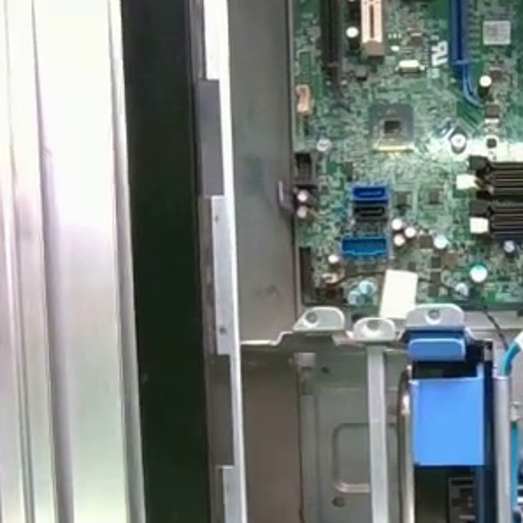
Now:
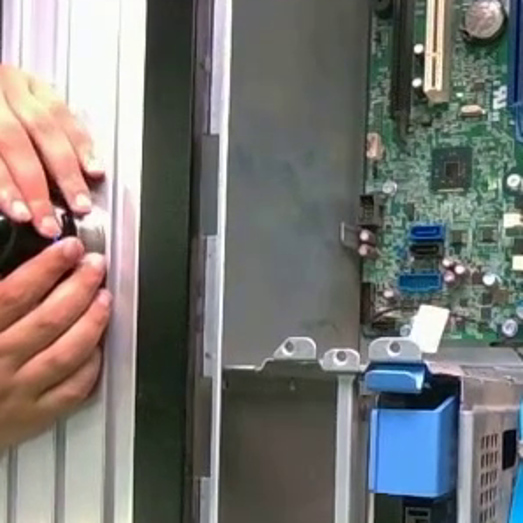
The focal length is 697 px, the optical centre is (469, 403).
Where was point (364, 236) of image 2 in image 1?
[302, 197]
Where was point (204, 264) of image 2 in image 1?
[210, 227]
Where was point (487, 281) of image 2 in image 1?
[438, 244]
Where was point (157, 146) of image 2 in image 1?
[144, 91]
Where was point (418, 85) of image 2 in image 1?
[354, 35]
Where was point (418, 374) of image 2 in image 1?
[461, 341]
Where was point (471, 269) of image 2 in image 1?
[418, 232]
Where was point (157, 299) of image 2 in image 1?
[158, 269]
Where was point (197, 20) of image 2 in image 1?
out of view
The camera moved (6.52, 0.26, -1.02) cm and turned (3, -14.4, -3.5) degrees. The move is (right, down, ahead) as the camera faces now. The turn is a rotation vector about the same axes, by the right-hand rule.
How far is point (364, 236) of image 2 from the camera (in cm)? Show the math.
In image 1: (302, 197)
Lens distortion: small
Without the rotation = (302, 197) rotated by (-3, 14.4, 3.5) degrees = (492, 237)
Parallax in x = 492 - 364 = 128 px
Pixels from centre = 492 - 469 = 23 px
Depth = (focal length × move right - pixels from centre × move ahead) / parallax = (697 × 6.52 - 23 × (-1.02)) / 128 = (4544.44 - (-23.46)) / 128 = 4567.9 / 128 = 35.7 cm
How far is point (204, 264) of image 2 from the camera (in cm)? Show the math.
In image 1: (210, 227)
Lens distortion: small
Without the rotation = (210, 227) rotated by (-3, 14.4, 3.5) degrees = (407, 265)
Parallax in x = 407 - 204 = 203 px
Pixels from centre = 407 - 469 = -62 px
Depth = (focal length × move right - pixels from centre × move ahead) / parallax = (697 × 6.52 - (-62) × (-1.02)) / 203 = (4544.44 - 63.24) / 203 = 4481.2 / 203 = 22.1 cm
